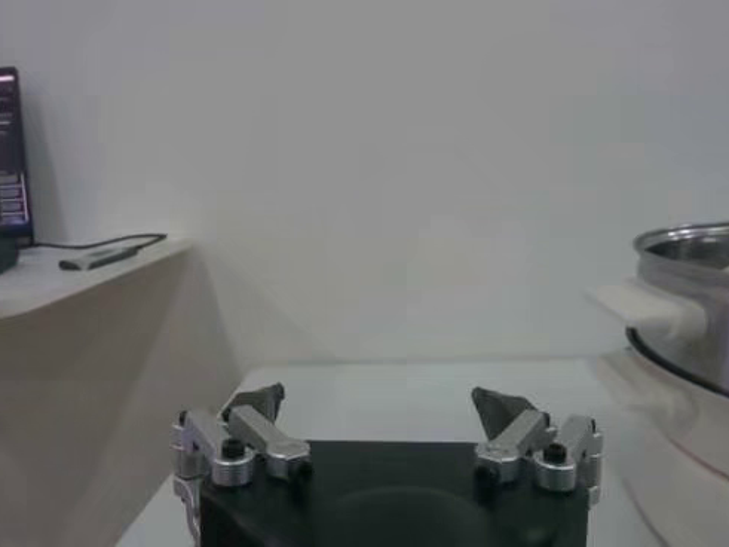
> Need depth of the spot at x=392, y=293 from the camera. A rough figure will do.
Roughly 0.71 metres from the viewpoint.
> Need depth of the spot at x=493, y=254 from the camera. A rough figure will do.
Roughly 0.69 metres from the viewpoint.
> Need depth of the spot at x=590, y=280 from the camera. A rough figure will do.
Roughly 0.68 metres from the viewpoint.
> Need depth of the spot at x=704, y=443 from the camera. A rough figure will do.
Roughly 0.30 metres from the viewpoint.
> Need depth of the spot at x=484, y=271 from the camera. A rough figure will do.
Roughly 0.69 metres from the viewpoint.
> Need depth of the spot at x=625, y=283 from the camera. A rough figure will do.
Roughly 0.36 metres from the viewpoint.
